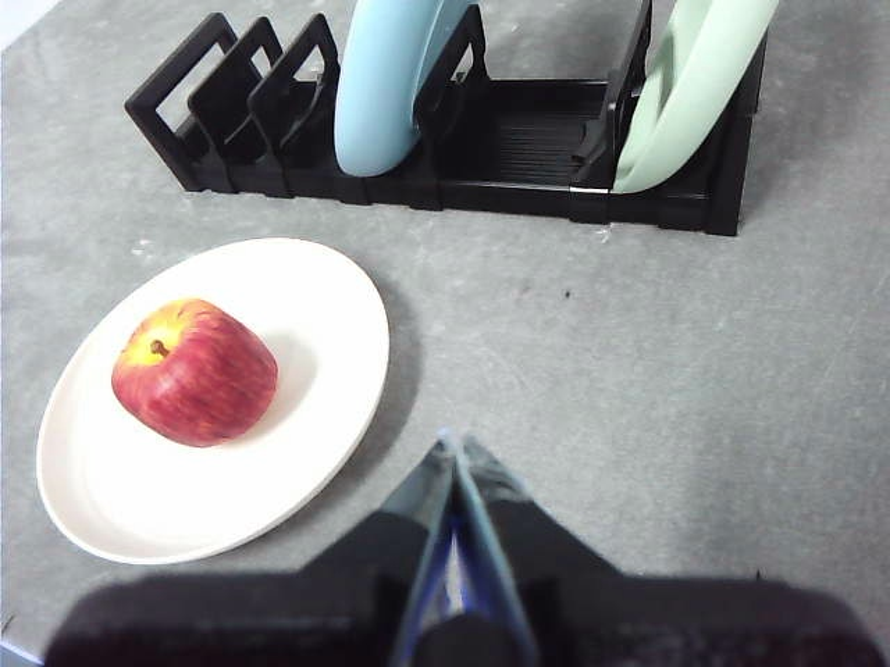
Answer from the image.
<question>To slip past the apple without contact, should the gripper travel along the right or left part of the frame?</question>
<answer>Right.</answer>
<question>Swinging the camera to the right, is the apple lost from view earlier or later than the middle of the current shot?</question>
<answer>Earlier.</answer>
